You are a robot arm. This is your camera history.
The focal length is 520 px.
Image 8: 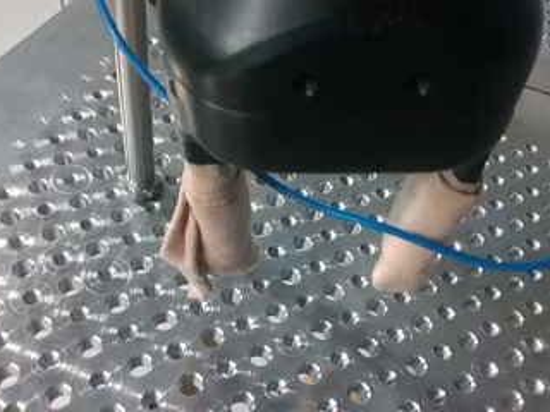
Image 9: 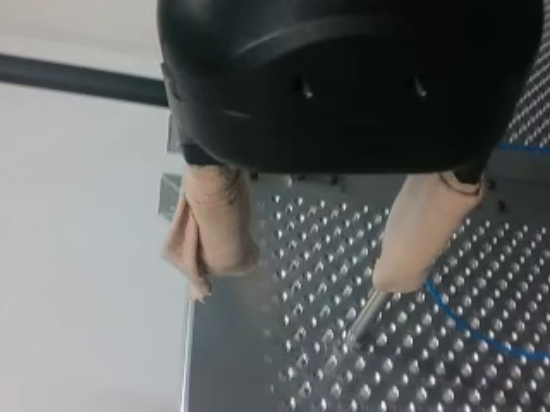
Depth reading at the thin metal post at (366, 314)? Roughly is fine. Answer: About 34 cm.
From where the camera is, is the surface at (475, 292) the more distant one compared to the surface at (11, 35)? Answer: No.
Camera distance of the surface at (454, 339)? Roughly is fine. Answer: I'd say 38 cm.
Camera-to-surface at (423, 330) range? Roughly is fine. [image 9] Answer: That's 38 cm.
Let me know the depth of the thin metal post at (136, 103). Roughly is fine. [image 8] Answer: Close to 21 cm.
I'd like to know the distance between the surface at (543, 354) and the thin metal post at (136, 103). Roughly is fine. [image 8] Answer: approx 20 cm
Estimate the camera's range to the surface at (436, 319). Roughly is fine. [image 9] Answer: Approximately 39 cm.
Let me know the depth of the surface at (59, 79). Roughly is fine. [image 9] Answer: 54 cm or so.
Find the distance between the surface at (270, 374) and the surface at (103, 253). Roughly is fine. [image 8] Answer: My estimate is 9 cm.
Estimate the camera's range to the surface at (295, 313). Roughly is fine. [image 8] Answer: I'd say 22 cm.
